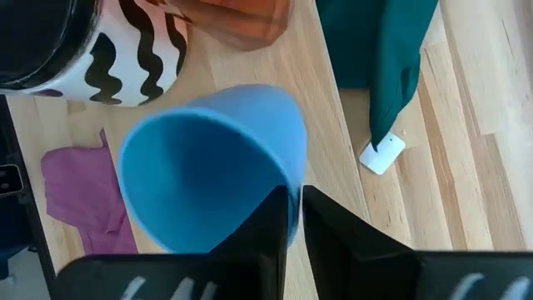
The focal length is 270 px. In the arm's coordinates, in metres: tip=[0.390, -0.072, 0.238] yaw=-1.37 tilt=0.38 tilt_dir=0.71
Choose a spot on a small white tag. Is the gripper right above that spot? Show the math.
Small white tag: pixel (376, 161)
Going straight down, the gripper lands at: (310, 171)
Offset right in the image ≈ 0.074 m
Offset up in the image ≈ -0.001 m
Image right, in the arm's axes = (cos(yaw), sin(yaw)) = (cos(-1.37), sin(-1.37)) = (0.199, -0.980)
Image up, in the arm's axes = (-sin(yaw), cos(yaw)) = (0.980, 0.199)
Move = offset right × image right + offset up × image up = 0.074 × (0.199, -0.980) + (-0.001) × (0.980, 0.199) = (0.014, -0.073) m
New position = tip + move = (0.390, -0.072) + (0.014, -0.073) = (0.404, -0.145) m
Length of the move = √(0.014² + (-0.073)²) = 0.074 m
Lined up (within 0.02 m)? 0.074 ≥ 0.02, so no
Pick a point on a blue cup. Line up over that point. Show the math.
Blue cup: pixel (181, 157)
Going straight down, the gripper lands at: (310, 171)
Offset right in the image ≈ -0.059 m
Offset up in the image ≈ 0.014 m
Image right, in the arm's axes = (cos(yaw), sin(yaw)) = (cos(-1.37), sin(-1.37)) = (0.199, -0.980)
Image up, in the arm's axes = (-sin(yaw), cos(yaw)) = (0.980, 0.199)
Move = offset right × image right + offset up × image up = -0.059 × (0.199, -0.980) + 0.014 × (0.980, 0.199) = (0.002, 0.061) m
New position = tip + move = (0.390, -0.072) + (0.002, 0.061) = (0.392, -0.011) m
Length of the move = √(0.002² + 0.061²) = 0.061 m
Lined up before the move (within 0.02 m)? 0.061 ≥ 0.02, so no
